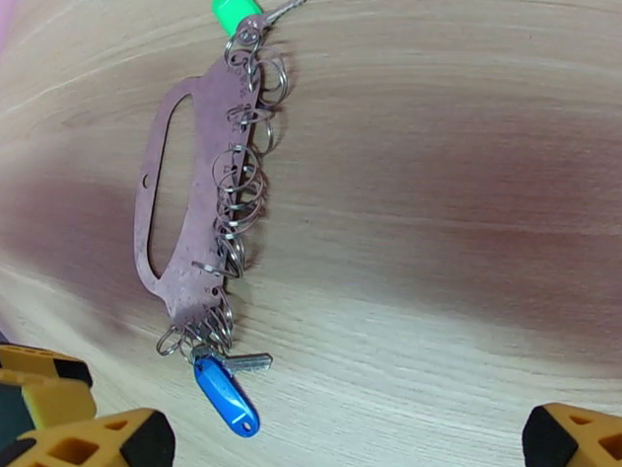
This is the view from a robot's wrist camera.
What's the fingertip-to-target distance if the target is the green key?
[A] 21 centimeters
[B] 38 centimeters
A
